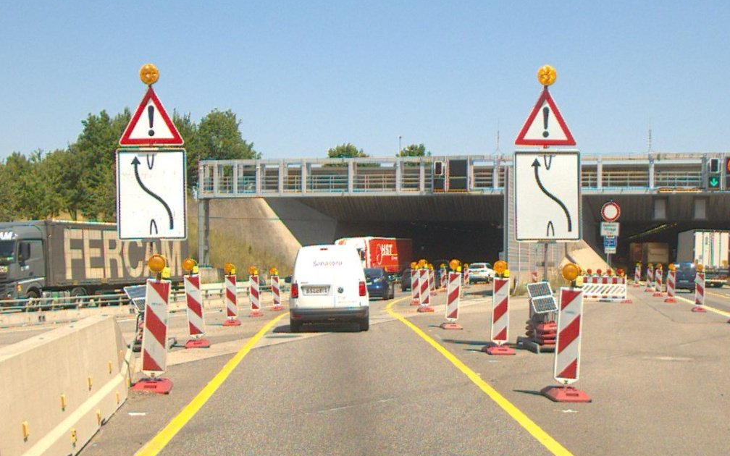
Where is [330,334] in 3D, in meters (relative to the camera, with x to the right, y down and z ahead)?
(-0.73, 2.16, 24.94)

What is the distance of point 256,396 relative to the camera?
44.6ft

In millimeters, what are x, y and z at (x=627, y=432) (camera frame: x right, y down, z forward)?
(2494, 1850, 11056)

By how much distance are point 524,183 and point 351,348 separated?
4.30 m

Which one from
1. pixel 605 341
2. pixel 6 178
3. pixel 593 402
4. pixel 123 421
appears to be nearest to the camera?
pixel 123 421

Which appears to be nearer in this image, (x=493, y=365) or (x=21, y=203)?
(x=493, y=365)

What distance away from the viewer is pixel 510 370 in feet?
57.0

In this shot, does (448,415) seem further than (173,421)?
Yes

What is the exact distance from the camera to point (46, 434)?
809 cm

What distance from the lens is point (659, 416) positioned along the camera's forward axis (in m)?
12.3

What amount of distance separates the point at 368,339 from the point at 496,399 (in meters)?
9.98

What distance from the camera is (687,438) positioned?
10.8m

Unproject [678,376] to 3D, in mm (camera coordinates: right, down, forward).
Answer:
(4499, 2019, 16695)

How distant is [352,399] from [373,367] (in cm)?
408

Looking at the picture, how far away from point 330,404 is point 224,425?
2088mm

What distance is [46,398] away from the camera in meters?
8.18

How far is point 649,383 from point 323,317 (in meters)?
9.97

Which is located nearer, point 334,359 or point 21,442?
point 21,442

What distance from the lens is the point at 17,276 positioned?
50.8 m

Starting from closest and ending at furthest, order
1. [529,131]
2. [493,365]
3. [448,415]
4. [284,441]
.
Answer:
[284,441], [448,415], [493,365], [529,131]

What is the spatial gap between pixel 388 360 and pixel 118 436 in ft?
28.9

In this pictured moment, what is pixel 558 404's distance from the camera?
1327cm

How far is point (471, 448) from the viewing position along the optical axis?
10.0 m
